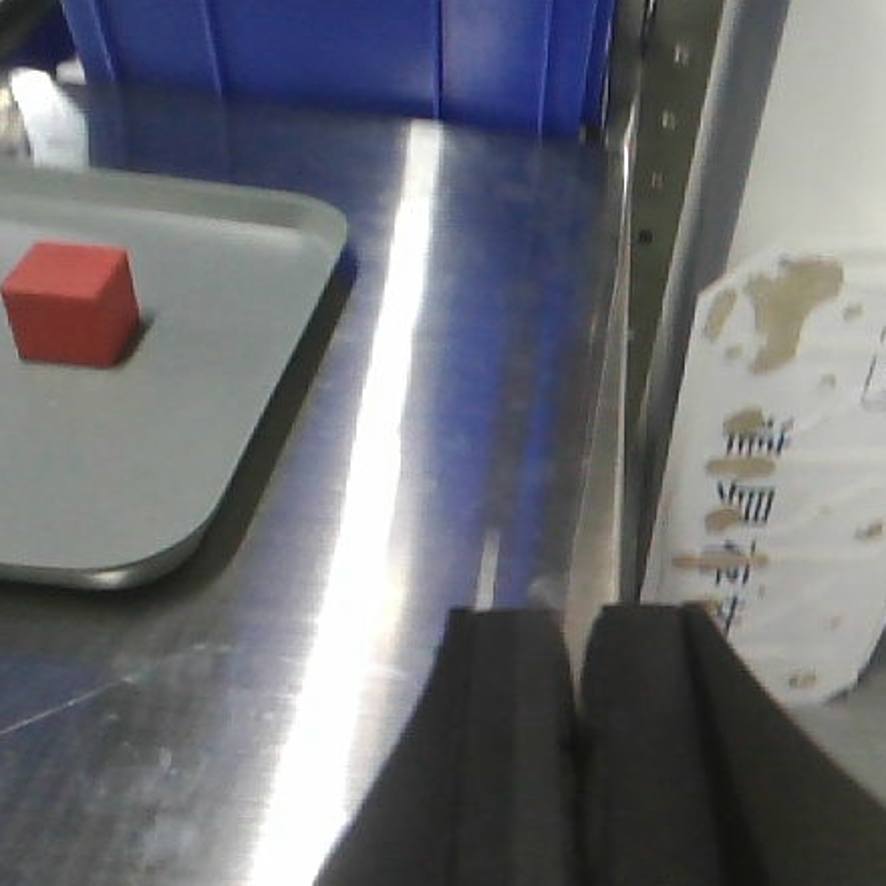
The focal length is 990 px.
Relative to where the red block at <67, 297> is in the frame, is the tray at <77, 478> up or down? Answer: down
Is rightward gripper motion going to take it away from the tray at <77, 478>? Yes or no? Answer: yes
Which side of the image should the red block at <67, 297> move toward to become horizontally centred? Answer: right
